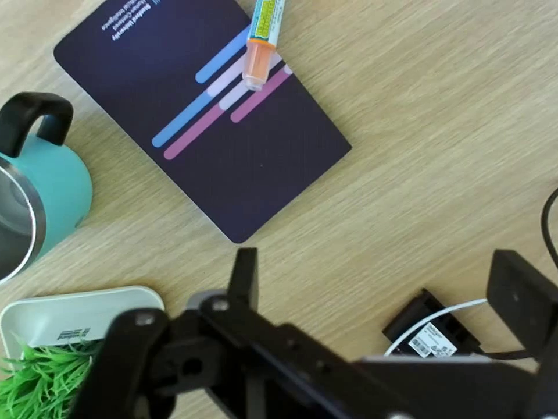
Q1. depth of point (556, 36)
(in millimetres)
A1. 361 millimetres

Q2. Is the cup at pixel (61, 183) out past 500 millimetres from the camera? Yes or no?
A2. No

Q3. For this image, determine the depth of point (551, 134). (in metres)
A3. 0.384 metres

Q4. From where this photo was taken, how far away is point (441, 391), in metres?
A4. 0.085 metres

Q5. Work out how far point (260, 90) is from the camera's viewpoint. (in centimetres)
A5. 34.1 centimetres

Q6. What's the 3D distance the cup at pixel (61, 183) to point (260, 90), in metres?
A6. 0.160 metres

